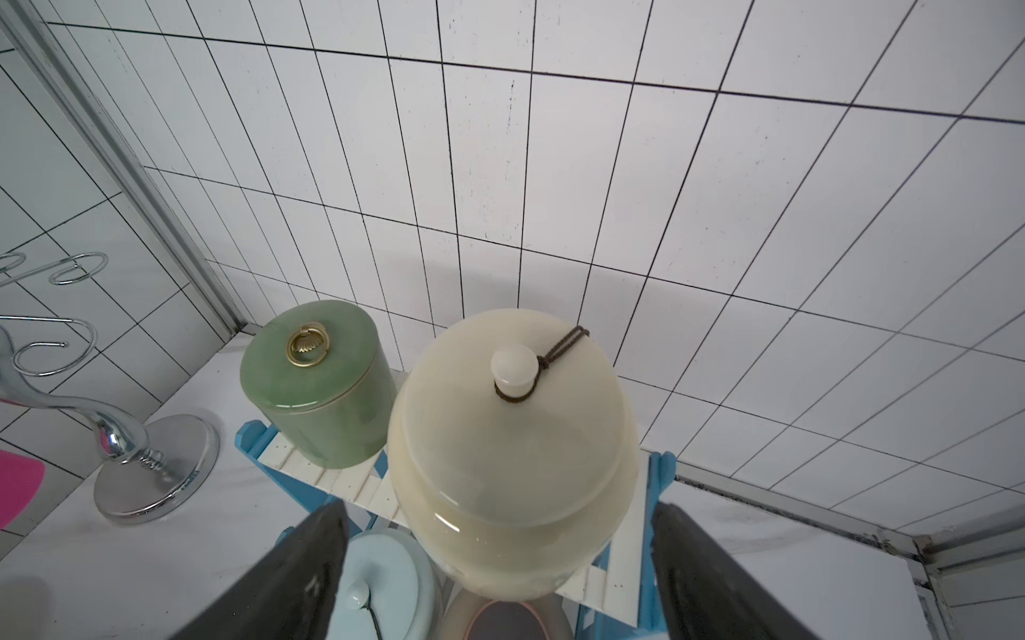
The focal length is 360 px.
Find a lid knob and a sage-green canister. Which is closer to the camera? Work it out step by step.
Lid knob: at (514, 361), depth ≈ 15.0 cm
Sage-green canister: at (318, 383), depth ≈ 20.2 cm
Comparison: 15.0 < 20.2
Answer: lid knob
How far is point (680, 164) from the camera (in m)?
0.29
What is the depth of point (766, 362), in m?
0.38
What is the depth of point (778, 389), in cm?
40.0
